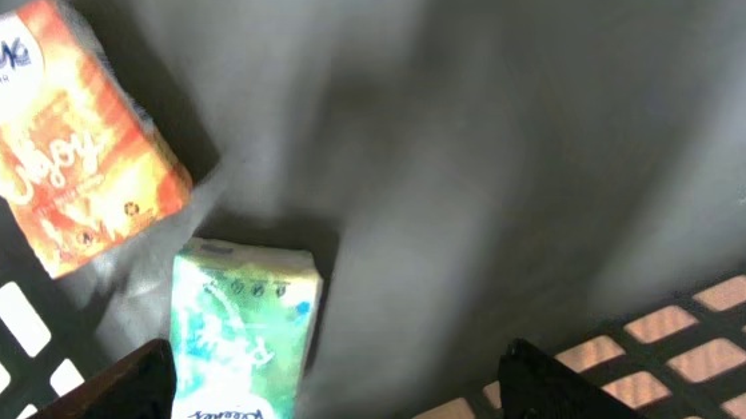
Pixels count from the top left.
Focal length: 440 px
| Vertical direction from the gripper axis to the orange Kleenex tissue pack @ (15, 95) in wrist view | up |
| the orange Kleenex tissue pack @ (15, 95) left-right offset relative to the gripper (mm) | 92 left |
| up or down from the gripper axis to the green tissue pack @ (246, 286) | down |
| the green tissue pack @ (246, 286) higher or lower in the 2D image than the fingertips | higher |
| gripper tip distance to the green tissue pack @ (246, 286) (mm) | 68 |
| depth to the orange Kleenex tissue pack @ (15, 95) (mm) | 125 |
